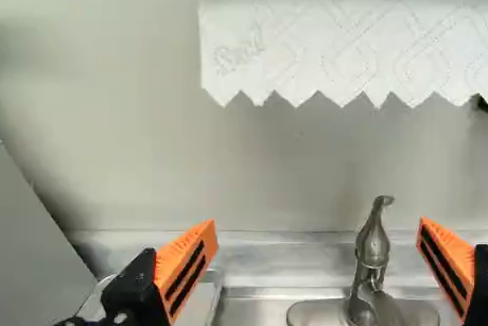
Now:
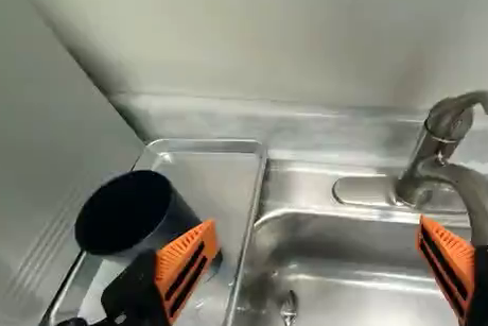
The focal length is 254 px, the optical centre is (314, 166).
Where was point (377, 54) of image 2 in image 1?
[315, 191]
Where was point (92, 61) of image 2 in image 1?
[62, 203]
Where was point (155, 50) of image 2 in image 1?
[124, 194]
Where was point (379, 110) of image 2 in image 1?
[325, 234]
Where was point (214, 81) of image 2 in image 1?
[176, 216]
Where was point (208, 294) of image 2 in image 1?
out of view
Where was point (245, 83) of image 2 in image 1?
[204, 217]
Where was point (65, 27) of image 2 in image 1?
[43, 177]
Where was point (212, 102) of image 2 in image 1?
[172, 235]
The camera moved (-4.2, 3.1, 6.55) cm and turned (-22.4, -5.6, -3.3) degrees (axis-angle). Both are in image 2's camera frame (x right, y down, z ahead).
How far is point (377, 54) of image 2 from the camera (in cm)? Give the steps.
In image 1: (315, 191)
Lens distortion: small
Corrected for the turn = (315, 191) rotated by (22.4, 5.6, 3.3) degrees = (342, 90)
Shift in y = 90 − 54 = 36 px
Pixels from centre = 90 − 166 = -76 px
Depth = (focal length × move down − pixels from centre × move ahead) ÷ shift = (254 × 3.1 − (-76) × 6.55) ÷ 36 = (787.4 − (-497.8)) ÷ 36 = 1285.2 ÷ 36 = 35.7 cm
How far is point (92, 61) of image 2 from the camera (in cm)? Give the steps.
In image 1: (62, 203)
Lens distortion: too large to triangulate
Depth ≈ 41.1 cm
